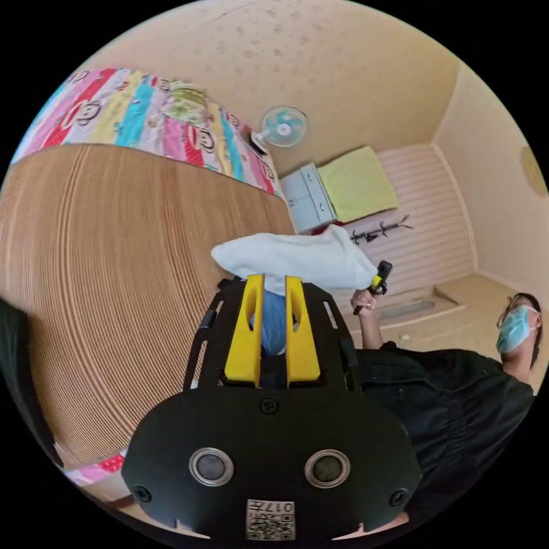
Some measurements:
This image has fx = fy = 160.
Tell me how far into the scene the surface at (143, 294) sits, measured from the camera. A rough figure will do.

31 cm.

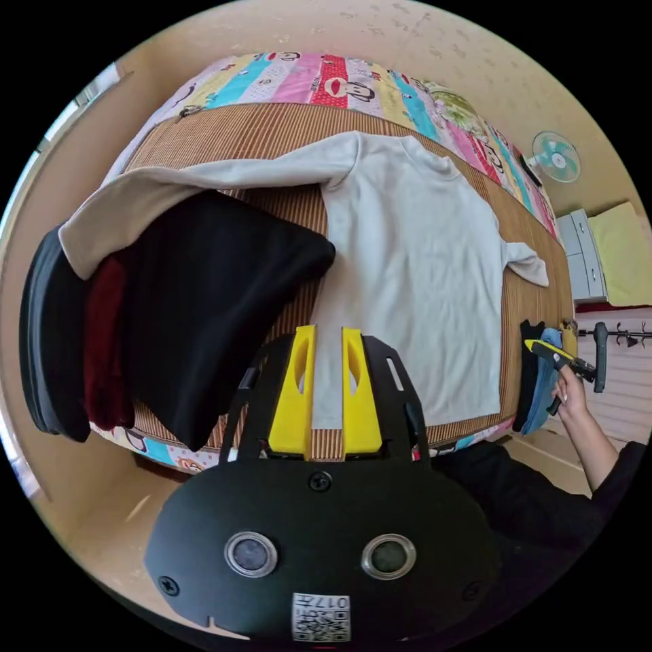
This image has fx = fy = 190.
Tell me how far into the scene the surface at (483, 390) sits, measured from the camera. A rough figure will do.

37 cm.

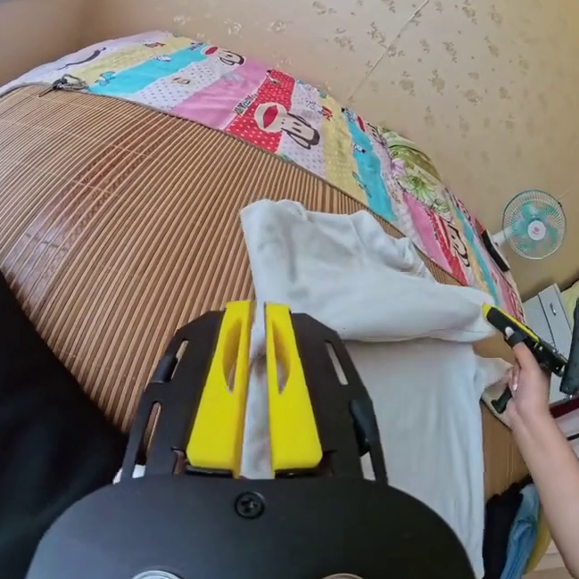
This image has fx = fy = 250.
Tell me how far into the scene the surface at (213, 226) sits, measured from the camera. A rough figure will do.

28 cm.

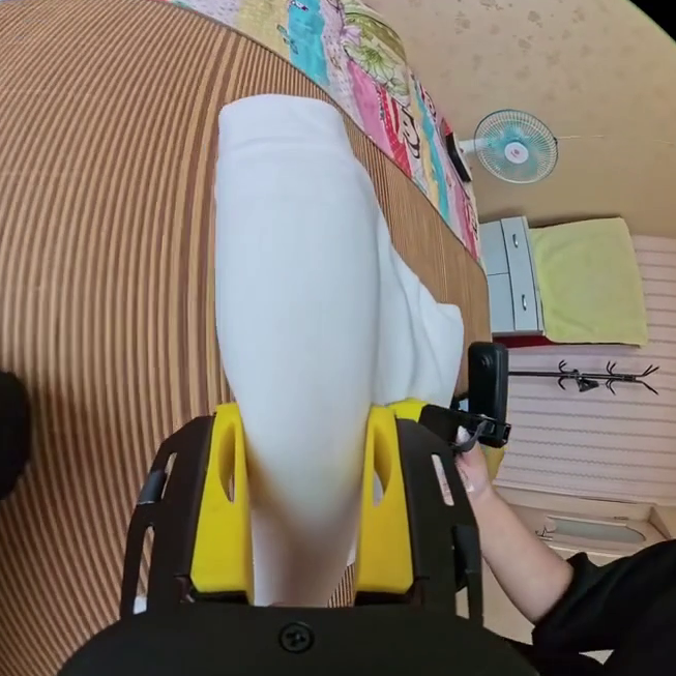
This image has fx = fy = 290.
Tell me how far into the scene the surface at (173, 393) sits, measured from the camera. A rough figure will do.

19 cm.

